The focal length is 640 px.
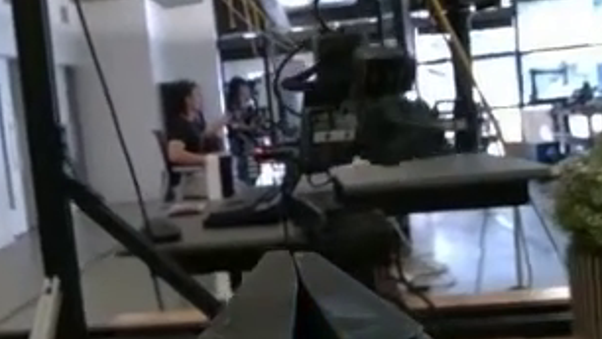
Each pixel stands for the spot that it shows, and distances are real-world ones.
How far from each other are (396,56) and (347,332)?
0.600m

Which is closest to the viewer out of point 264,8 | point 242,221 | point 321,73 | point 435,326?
point 321,73

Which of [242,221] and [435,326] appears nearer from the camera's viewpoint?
[435,326]

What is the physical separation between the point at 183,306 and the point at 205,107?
3981 mm

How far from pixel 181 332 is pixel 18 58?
0.393 m

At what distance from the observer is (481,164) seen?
1.249 meters

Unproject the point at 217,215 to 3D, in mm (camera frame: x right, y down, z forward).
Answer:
(-170, 93, 1277)

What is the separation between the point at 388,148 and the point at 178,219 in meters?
0.830

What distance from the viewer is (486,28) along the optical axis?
202.12 inches

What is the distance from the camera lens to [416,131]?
2.024 feet

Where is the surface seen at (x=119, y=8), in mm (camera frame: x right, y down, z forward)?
(-1458, -1280, 4988)

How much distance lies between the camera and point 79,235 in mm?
842

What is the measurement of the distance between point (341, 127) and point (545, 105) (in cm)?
484.6

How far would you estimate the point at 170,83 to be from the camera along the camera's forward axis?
492.1cm

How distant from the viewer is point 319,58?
2.275 ft

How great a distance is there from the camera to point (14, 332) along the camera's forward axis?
2.699ft

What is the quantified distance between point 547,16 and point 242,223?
4537 mm

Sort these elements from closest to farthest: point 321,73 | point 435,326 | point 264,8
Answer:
point 321,73 → point 435,326 → point 264,8

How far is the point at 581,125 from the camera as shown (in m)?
5.127

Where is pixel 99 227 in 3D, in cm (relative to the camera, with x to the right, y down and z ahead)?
(-26.7, 7.6, 82.2)

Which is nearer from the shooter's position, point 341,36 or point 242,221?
point 341,36

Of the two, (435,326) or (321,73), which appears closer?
(321,73)

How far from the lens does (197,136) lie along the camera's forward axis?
181.69 inches
